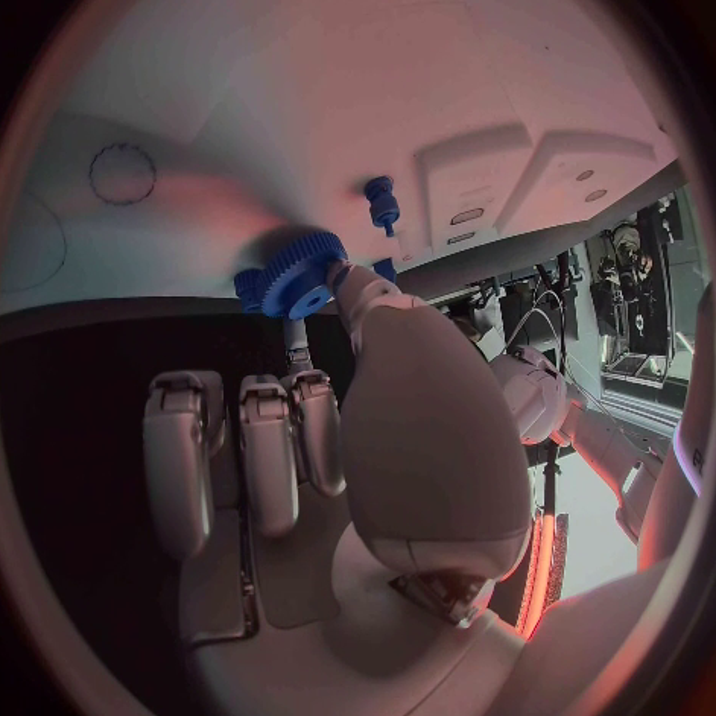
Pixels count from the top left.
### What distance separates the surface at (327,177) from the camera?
The surface at (327,177) appears at a camera distance of 3 inches.

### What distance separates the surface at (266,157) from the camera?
The surface at (266,157) appears at a camera distance of 2 inches.

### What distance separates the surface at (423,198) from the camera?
The surface at (423,198) appears at a camera distance of 4 inches.

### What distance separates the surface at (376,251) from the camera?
The surface at (376,251) appears at a camera distance of 7 inches.

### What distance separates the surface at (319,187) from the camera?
The surface at (319,187) appears at a camera distance of 3 inches.

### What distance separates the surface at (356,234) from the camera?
The surface at (356,234) appears at a camera distance of 5 inches.

